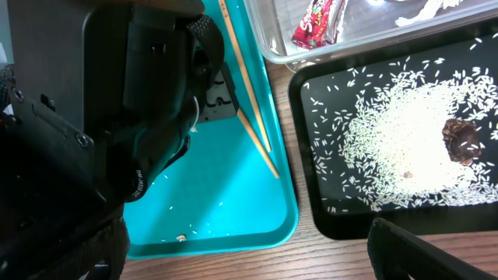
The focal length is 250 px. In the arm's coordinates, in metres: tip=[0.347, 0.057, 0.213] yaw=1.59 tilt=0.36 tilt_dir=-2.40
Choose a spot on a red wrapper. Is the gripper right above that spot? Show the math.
Red wrapper: pixel (310, 38)
Going straight down, the gripper lands at: (291, 139)
Gap right in the picture ≈ 0.017 m
Gap up in the picture ≈ 0.111 m
Picture right, in the arm's axes = (cos(yaw), sin(yaw)) = (cos(1.59), sin(1.59)) = (-0.019, 1.000)
Picture up, in the arm's axes = (-sin(yaw), cos(yaw)) = (-1.000, -0.019)
Move = gap right × picture right + gap up × picture up = 0.017 × (-0.019, 1.000) + 0.111 × (-1.000, -0.019) = (-0.111, 0.015) m
New position = tip + move = (0.347, 0.057) + (-0.111, 0.015) = (0.236, 0.072) m
Distance to move = √((-0.111)² + 0.015²) = 0.112 m
Lined up (within 0.02 m)? 0.112 ≥ 0.02, so no
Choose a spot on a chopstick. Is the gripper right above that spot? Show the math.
Chopstick: pixel (229, 24)
Going straight down, the gripper lands at: (291, 139)
Gap right in the picture ≈ -0.075 m
Gap up in the picture ≈ 0.133 m
Picture right, in the arm's axes = (cos(yaw), sin(yaw)) = (cos(1.59), sin(1.59)) = (-0.019, 1.000)
Picture up, in the arm's axes = (-sin(yaw), cos(yaw)) = (-1.000, -0.019)
Move = gap right × picture right + gap up × picture up = -0.075 × (-0.019, 1.000) + 0.133 × (-1.000, -0.019) = (-0.132, -0.078) m
New position = tip + move = (0.347, 0.057) + (-0.132, -0.078) = (0.215, -0.021) m
Distance to move = √((-0.132)² + (-0.078)²) = 0.153 m
Lined up (within 0.02 m)? 0.153 ≥ 0.02, so no
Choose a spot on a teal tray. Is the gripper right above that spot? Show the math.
Teal tray: pixel (234, 204)
Going straight down, the gripper lands at: (291, 139)
Gap right in the picture ≈ -0.072 m
Gap up in the picture ≈ -0.091 m
Picture right, in the arm's axes = (cos(yaw), sin(yaw)) = (cos(1.59), sin(1.59)) = (-0.019, 1.000)
Picture up, in the arm's axes = (-sin(yaw), cos(yaw)) = (-1.000, -0.019)
Move = gap right × picture right + gap up × picture up = -0.072 × (-0.019, 1.000) + (-0.091) × (-1.000, -0.019) = (0.092, -0.070) m
New position = tip + move = (0.347, 0.057) + (0.092, -0.070) = (0.439, -0.013) m
Distance to move = √(0.092² + (-0.070)²) = 0.116 m
Lined up (within 0.02 m)? 0.116 ≥ 0.02, so no
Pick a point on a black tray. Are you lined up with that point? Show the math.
Black tray: pixel (428, 220)
Going straight down, the gripper lands at: (291, 139)
Gap right in the picture ≈ 0.148 m
Gap up in the picture ≈ -0.080 m
Picture right, in the arm's axes = (cos(yaw), sin(yaw)) = (cos(1.59), sin(1.59)) = (-0.019, 1.000)
Picture up, in the arm's axes = (-sin(yaw), cos(yaw)) = (-1.000, -0.019)
Move = gap right × picture right + gap up × picture up = 0.148 × (-0.019, 1.000) + (-0.080) × (-1.000, -0.019) = (0.077, 0.150) m
New position = tip + move = (0.347, 0.057) + (0.077, 0.150) = (0.424, 0.207) m
Distance to move = √(0.077² + 0.150²) = 0.169 m
Lined up (within 0.02 m)? 0.169 ≥ 0.02, so no
